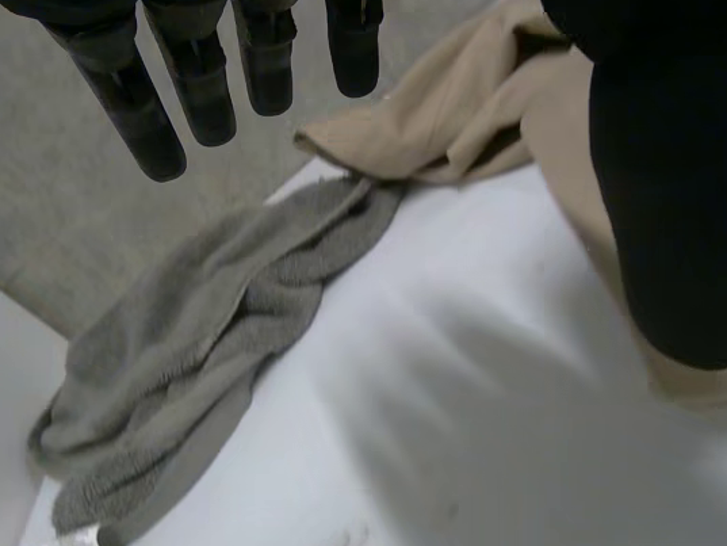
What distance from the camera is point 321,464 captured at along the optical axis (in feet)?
0.826

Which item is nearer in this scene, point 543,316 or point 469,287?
point 543,316

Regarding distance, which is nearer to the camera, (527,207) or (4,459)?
(527,207)

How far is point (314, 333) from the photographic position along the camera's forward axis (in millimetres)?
345

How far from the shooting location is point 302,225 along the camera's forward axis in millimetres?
408

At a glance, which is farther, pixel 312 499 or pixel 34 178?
pixel 34 178

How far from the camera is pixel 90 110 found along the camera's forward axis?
2.093ft

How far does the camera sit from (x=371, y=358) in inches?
11.41

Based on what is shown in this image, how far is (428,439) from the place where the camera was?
22.4 cm

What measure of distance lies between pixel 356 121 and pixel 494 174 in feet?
0.369

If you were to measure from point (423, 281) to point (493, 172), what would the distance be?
0.310 feet

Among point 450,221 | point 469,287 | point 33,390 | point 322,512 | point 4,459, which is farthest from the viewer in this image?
point 33,390

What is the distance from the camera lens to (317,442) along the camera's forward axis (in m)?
0.266

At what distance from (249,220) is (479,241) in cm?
23.1

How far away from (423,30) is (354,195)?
17.02 inches

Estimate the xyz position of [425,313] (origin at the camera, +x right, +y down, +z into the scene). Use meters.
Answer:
(0.034, 0.022, 0.290)

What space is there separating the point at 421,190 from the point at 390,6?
15.91 inches

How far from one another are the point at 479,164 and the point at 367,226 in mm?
90

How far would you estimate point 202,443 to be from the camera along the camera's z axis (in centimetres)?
31.1

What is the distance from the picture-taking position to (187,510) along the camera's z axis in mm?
290

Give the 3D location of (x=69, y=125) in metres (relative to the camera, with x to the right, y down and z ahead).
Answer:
(-0.346, -0.174, 0.637)

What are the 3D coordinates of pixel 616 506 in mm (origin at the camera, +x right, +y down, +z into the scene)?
(79, 72, 160)

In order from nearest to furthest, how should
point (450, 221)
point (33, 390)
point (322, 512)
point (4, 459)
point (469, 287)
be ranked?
point (322, 512)
point (469, 287)
point (450, 221)
point (4, 459)
point (33, 390)
